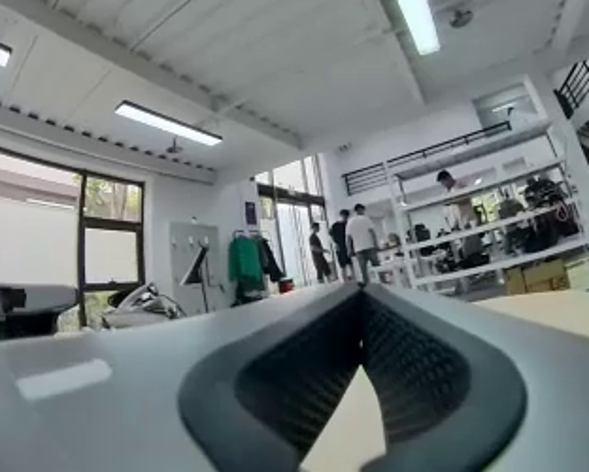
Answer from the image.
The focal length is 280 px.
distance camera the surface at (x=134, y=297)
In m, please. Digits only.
1.91
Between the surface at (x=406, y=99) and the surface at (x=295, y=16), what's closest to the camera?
surface at (x=295, y=16)
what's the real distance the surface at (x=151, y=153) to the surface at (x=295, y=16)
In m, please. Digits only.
3.09
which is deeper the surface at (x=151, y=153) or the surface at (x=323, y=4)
surface at (x=151, y=153)
